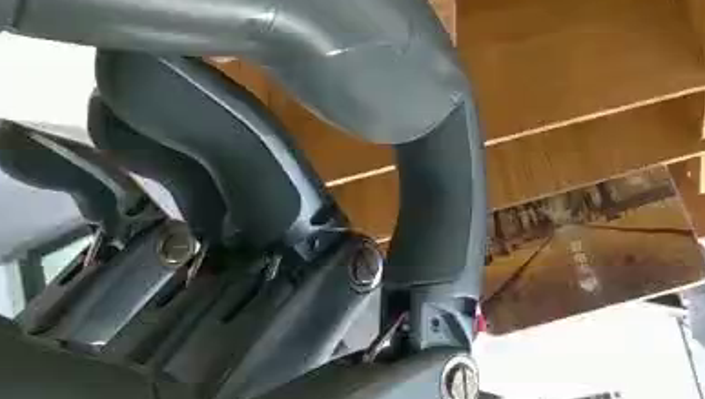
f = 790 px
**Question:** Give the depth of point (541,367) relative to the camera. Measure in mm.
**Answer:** 7909mm

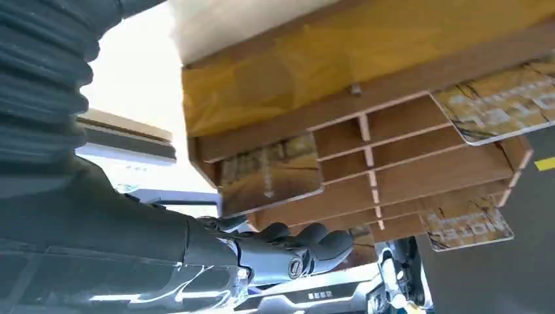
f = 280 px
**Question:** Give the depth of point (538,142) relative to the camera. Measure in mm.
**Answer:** 326mm

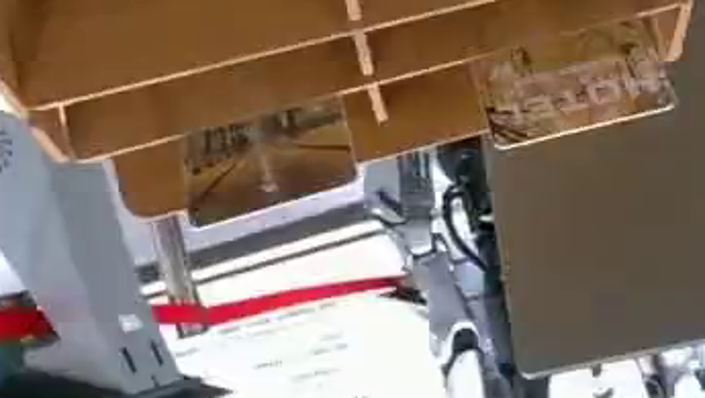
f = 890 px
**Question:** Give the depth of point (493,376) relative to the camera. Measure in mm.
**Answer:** 2183mm

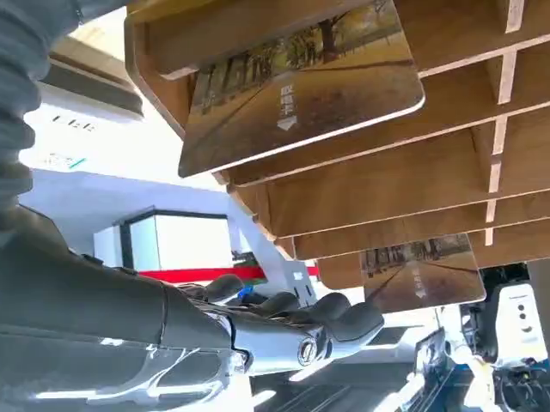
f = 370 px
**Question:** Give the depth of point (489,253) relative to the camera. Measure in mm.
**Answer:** 202mm

